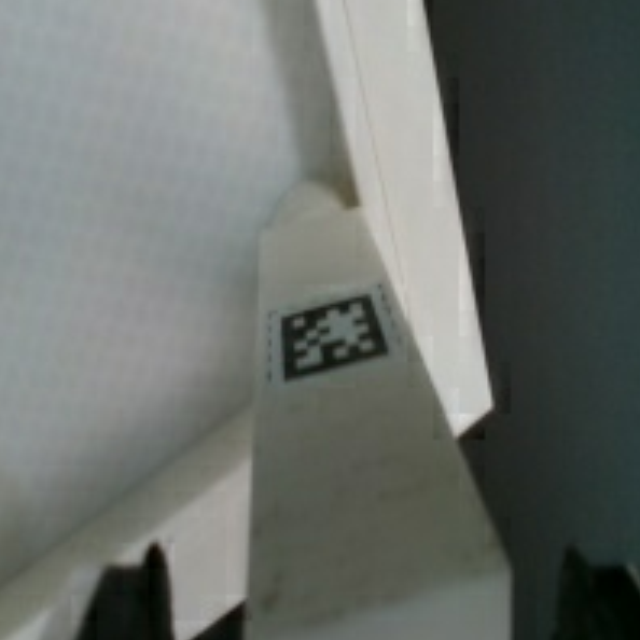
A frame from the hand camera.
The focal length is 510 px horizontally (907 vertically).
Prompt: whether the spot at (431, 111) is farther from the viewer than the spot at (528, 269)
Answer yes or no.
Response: No

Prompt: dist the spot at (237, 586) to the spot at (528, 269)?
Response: 12.6 centimeters

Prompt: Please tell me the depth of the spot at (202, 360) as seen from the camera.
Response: 18.7 centimeters

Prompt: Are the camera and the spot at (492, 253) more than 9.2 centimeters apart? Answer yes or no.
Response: Yes

